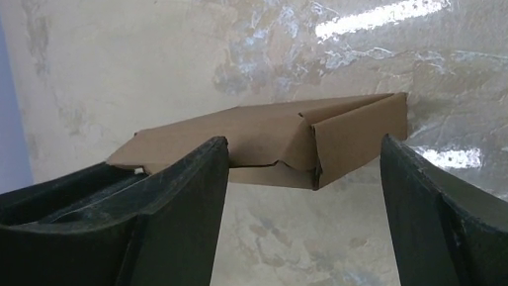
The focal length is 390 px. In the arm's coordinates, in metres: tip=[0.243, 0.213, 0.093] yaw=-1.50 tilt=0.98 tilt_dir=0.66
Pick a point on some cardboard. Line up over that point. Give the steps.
Cardboard: pixel (301, 144)
Going straight down, the gripper lands at: (304, 145)
Offset right in the picture ~ 0.001 m
Offset up in the picture ~ 0.001 m
Picture right, in the arm's axes = (cos(yaw), sin(yaw)) = (cos(-1.50), sin(-1.50)) = (0.071, -0.997)
Picture up, in the arm's axes = (-sin(yaw), cos(yaw)) = (0.997, 0.071)
Move = offset right * picture right + offset up * picture up = 0.001 * (0.071, -0.997) + 0.001 * (0.997, 0.071) = (0.001, -0.001) m
Target = tip + move = (0.243, 0.213) + (0.001, -0.001) = (0.244, 0.212) m
Length of the move = sqrt(0.001**2 + (-0.001)**2) = 0.001 m
Lined up before moving (within 0.02 m)? 0.001 < 0.02, so yes
